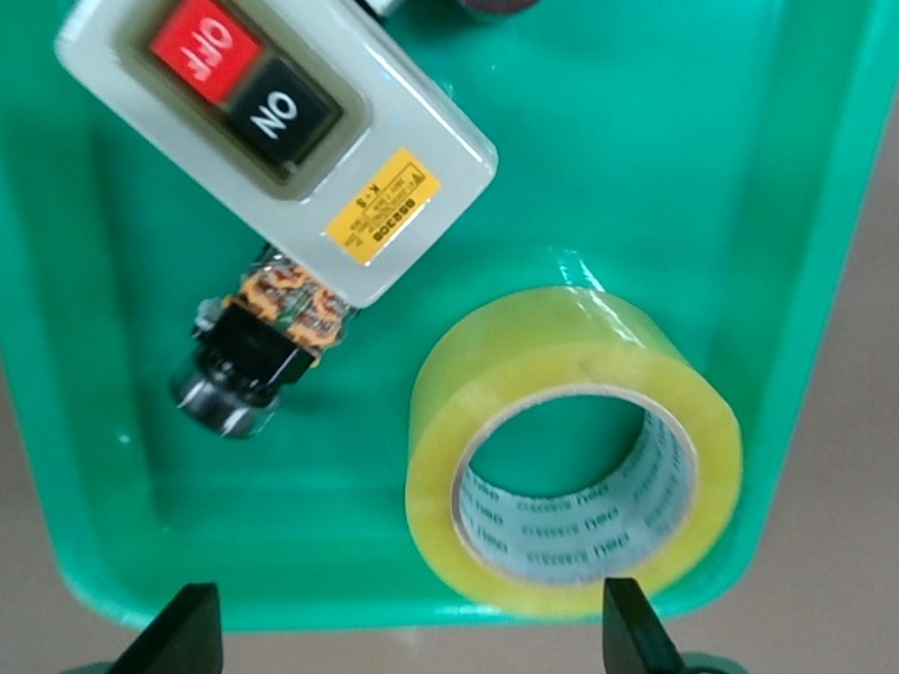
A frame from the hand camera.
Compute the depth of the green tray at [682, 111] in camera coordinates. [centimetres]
20.6 cm
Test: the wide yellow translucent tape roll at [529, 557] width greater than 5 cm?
yes
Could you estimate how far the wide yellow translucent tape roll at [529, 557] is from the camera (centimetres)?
23.9 cm
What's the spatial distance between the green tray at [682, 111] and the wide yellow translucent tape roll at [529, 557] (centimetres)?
16.3 cm
